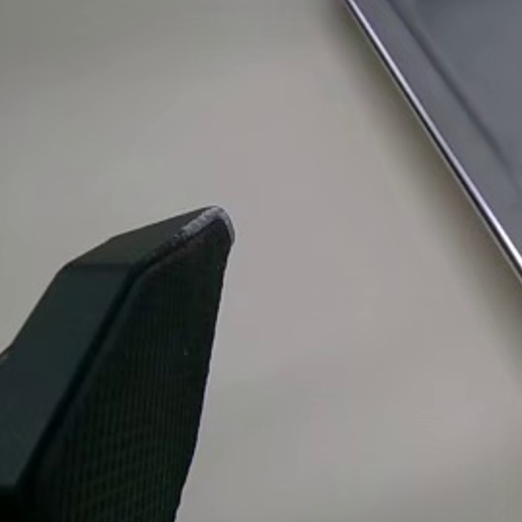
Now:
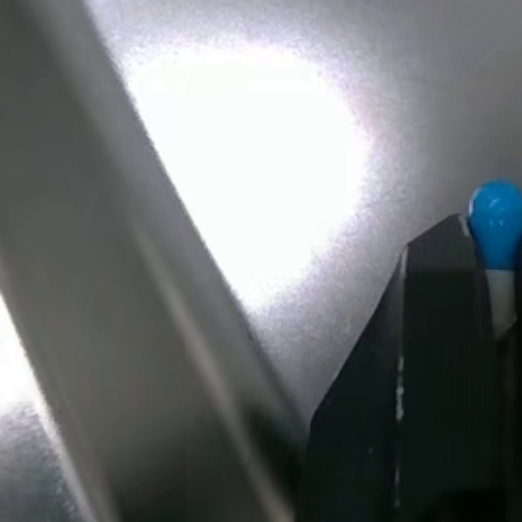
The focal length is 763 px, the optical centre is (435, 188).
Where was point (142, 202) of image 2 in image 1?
[439, 73]
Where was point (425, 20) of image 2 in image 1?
out of view
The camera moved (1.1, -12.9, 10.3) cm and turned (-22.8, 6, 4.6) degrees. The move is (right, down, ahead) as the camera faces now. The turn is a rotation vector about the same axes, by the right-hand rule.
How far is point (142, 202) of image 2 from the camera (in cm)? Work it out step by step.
Match in image 1: (439, 73)
Lens distortion: small
With the camera's turn undone = (439, 73) rotated by (22.8, -6, -4.6) degrees = (328, -275)
Shift in y = -275 - 202 = -477 px
Pixels from centre = -275 - 188 = -463 px
Depth = (focal length * move down - pixels from centre * move ahead) / shift = (763 * (-12.9) - (-463) * 10.3) / (-477) = (-9842.7 - (-4768.9)) / (-477) = -5073.8 / (-477) = 10.6 cm
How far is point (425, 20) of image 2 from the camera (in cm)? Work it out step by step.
Match in image 1: out of view, so can't triangulate
Depth ~ 12.5 cm
